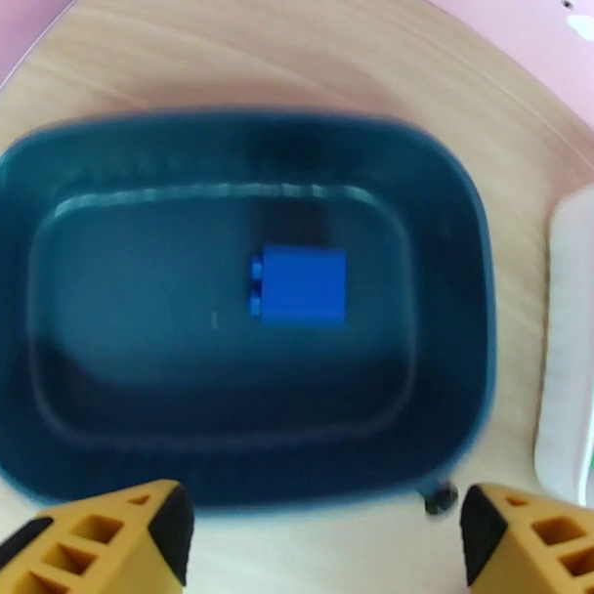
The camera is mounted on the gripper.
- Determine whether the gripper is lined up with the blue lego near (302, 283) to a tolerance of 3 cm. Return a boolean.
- true
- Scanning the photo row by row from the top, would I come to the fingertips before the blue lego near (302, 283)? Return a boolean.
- False.
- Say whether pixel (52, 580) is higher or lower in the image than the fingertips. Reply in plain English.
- Pixel (52, 580) is lower in the image.
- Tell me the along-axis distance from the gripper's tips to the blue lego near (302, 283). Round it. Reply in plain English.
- Around 11 cm to go.
